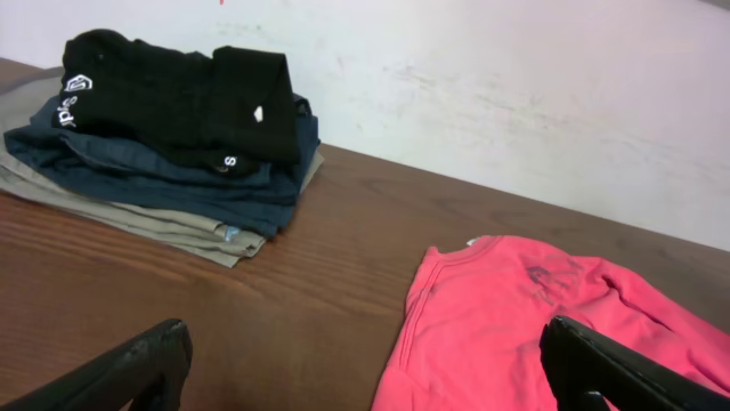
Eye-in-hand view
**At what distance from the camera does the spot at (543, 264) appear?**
19.0in or so.

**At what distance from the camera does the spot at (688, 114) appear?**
23.4in or so.

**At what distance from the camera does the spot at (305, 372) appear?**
10.5in or so.

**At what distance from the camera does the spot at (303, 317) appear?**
12.2in or so.

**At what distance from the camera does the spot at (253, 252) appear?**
13.9in or so.

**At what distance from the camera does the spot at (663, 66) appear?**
21.9in or so.

